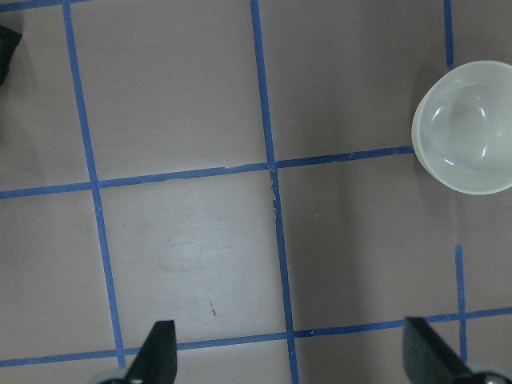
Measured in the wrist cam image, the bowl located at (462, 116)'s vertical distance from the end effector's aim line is 0.121 m up.
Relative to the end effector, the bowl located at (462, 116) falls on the right.
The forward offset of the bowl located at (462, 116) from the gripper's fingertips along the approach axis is 0.344 m.
